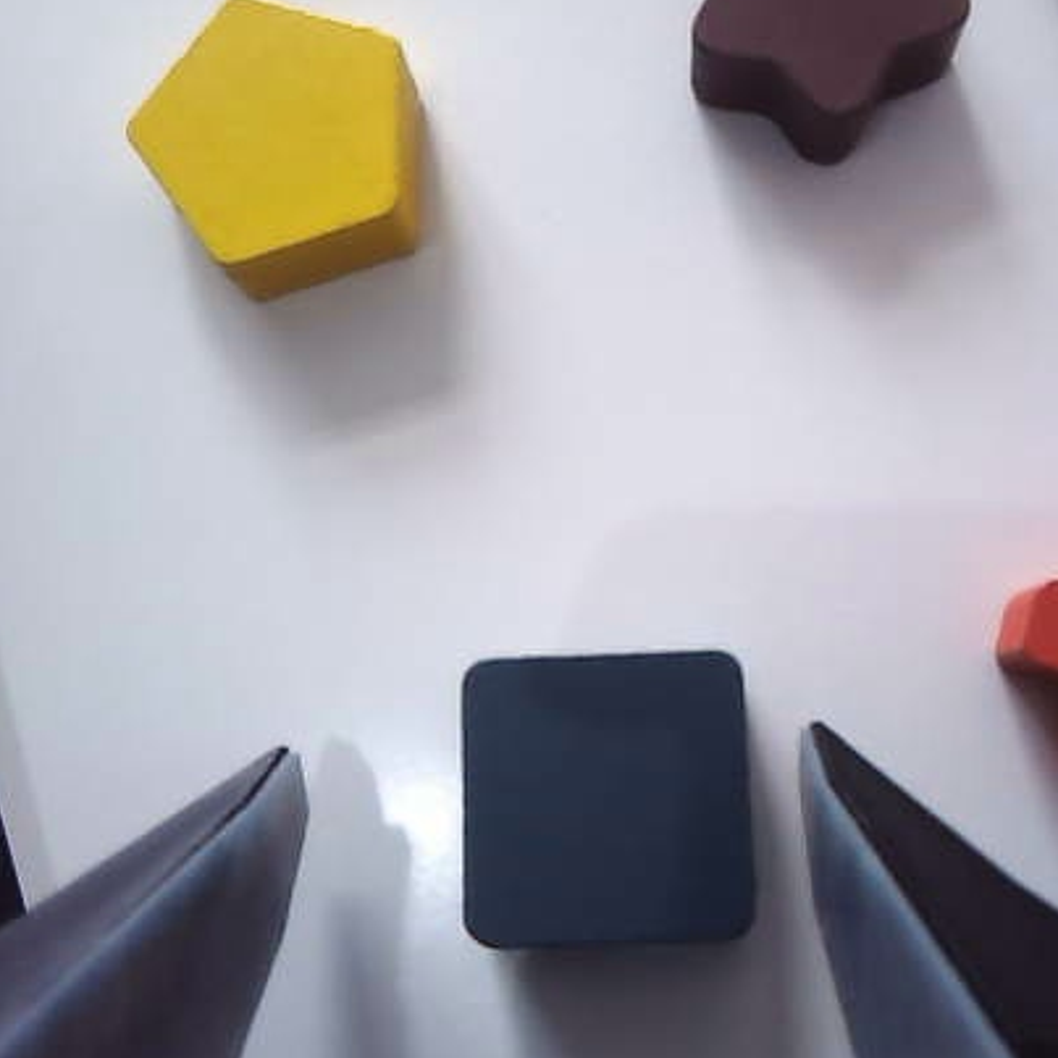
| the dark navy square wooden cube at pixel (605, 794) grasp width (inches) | 1.3 |
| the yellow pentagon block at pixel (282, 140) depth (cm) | 14.7 |
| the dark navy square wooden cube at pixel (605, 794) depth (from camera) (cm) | 13.6 |
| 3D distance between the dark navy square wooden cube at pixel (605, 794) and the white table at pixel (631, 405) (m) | 0.051 |
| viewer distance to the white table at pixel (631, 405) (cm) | 15.5 |
